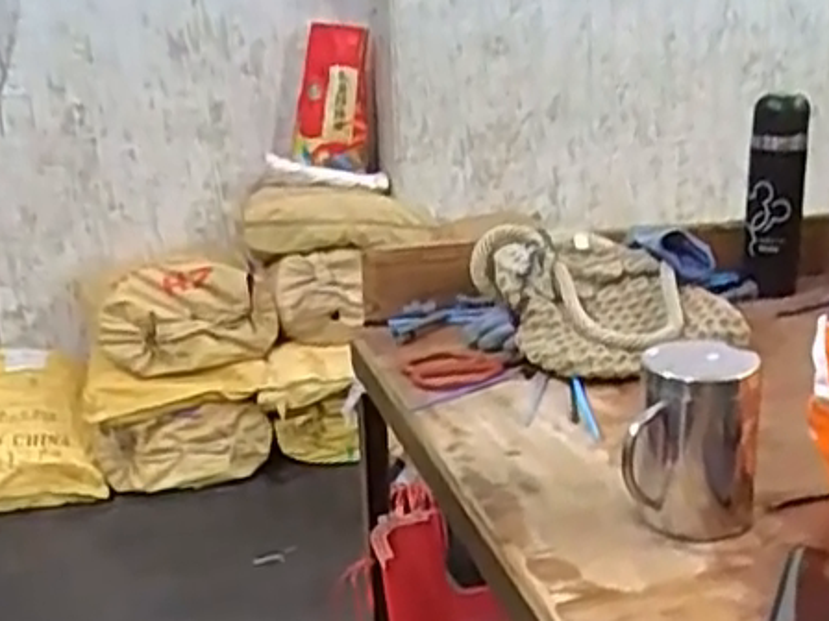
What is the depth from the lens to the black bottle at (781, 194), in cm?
123.3
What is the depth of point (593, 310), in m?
1.012
